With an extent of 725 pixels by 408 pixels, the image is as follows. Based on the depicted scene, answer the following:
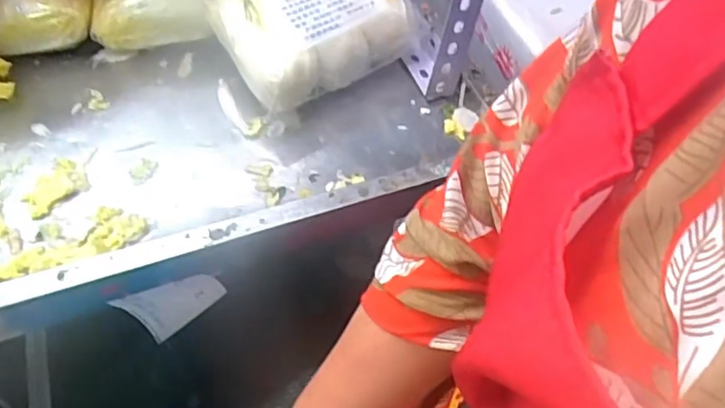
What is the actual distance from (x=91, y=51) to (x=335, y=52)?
25.8 cm

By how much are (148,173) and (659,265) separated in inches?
18.36

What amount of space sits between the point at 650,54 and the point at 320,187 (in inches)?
14.81

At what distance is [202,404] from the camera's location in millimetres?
813

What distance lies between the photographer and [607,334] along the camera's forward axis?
0.189 metres

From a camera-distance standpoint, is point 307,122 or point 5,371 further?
point 5,371

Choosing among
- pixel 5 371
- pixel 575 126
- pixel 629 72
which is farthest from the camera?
pixel 5 371

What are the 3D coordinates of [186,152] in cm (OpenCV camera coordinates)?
(-16.2, -4.8, 56.5)

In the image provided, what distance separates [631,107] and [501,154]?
0.108m

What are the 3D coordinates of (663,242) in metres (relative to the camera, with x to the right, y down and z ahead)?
(0.088, 0.011, 0.177)

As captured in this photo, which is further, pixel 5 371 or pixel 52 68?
pixel 5 371

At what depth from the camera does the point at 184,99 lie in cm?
61.1

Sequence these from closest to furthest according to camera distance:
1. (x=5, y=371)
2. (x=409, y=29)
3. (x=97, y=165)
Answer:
(x=97, y=165)
(x=409, y=29)
(x=5, y=371)

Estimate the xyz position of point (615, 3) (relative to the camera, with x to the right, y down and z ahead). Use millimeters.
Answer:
(99, -79, 236)

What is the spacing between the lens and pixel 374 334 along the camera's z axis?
0.358 m

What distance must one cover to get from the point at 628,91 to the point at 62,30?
22.47 inches

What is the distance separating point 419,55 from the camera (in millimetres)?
652

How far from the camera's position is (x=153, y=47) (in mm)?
627

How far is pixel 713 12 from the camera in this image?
17.0cm

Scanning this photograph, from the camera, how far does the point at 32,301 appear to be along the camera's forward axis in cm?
45.0

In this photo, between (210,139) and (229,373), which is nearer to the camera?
(210,139)

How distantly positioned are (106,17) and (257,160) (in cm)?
21.4

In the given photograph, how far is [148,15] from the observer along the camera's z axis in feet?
1.955
